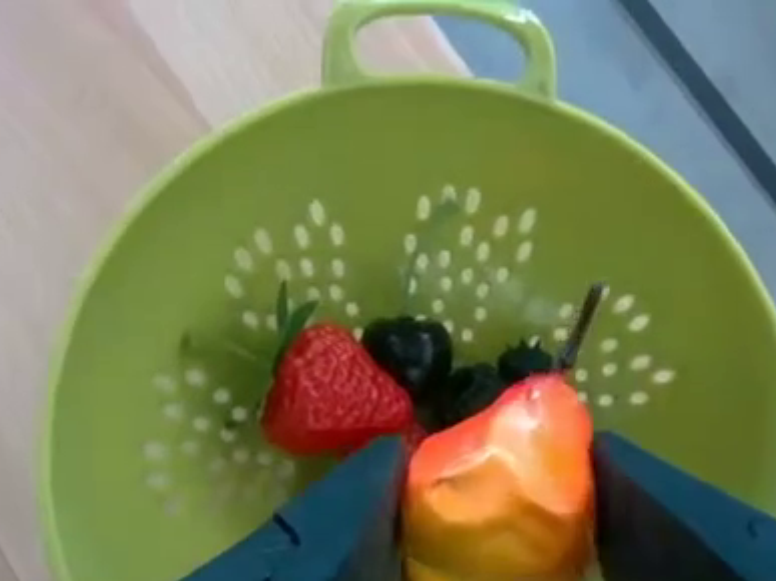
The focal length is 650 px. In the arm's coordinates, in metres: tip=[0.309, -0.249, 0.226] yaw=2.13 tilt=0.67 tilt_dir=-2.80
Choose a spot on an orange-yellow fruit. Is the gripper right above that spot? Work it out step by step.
Orange-yellow fruit: at (498, 499)
Going straight down, the gripper lands at: (503, 471)
Error right in the picture ≈ -0.005 m
Error up in the picture ≈ -0.005 m
Picture right, in the arm's axes = (cos(yaw), sin(yaw)) = (cos(2.13), sin(2.13)) = (-0.531, 0.848)
Picture up, in the arm's axes = (-sin(yaw), cos(yaw)) = (-0.848, -0.531)
Move = error right × picture right + error up × picture up = -0.005 × (-0.531, 0.848) + (-0.005) × (-0.848, -0.531) = (0.007, -0.002) m
Target = tip + move = (0.309, -0.249) + (0.007, -0.002) = (0.316, -0.251) m
Distance to move = √(0.007² + (-0.002)²) = 0.007 m
Lined up (within 0.02 m)? 0.007 < 0.02, so yes
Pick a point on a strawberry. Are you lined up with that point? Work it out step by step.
Strawberry: at (333, 387)
Going straight down, the gripper lands at: (503, 471)
Error right in the picture ≈ -0.029 m
Error up in the picture ≈ 0.024 m
Picture right, in the arm's axes = (cos(yaw), sin(yaw)) = (cos(2.13), sin(2.13)) = (-0.531, 0.848)
Picture up, in the arm's axes = (-sin(yaw), cos(yaw)) = (-0.848, -0.531)
Move = error right × picture right + error up × picture up = -0.029 × (-0.531, 0.848) + 0.024 × (-0.848, -0.531) = (-0.005, -0.037) m
Target = tip + move = (0.309, -0.249) + (-0.005, -0.037) = (0.304, -0.286) m
Distance to move = √((-0.005)² + (-0.037)²) = 0.037 m
Lined up (within 0.02 m)? 0.037 ≥ 0.02, so no
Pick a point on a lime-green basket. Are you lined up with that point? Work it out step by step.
Lime-green basket: at (209, 261)
Going straight down, the gripper lands at: (503, 471)
Error right in the picture ≈ -0.055 m
Error up in the picture ≈ 0.045 m
Picture right, in the arm's axes = (cos(yaw), sin(yaw)) = (cos(2.13), sin(2.13)) = (-0.531, 0.848)
Picture up, in the arm's axes = (-sin(yaw), cos(yaw)) = (-0.848, -0.531)
Move = error right × picture right + error up × picture up = -0.055 × (-0.531, 0.848) + 0.045 × (-0.848, -0.531) = (-0.009, -0.071) m
Target = tip + move = (0.309, -0.249) + (-0.009, -0.071) = (0.300, -0.320) m
Distance to move = √((-0.009)² + (-0.071)²) = 0.072 m
Lined up (within 0.02 m)? 0.072 ≥ 0.02, so no
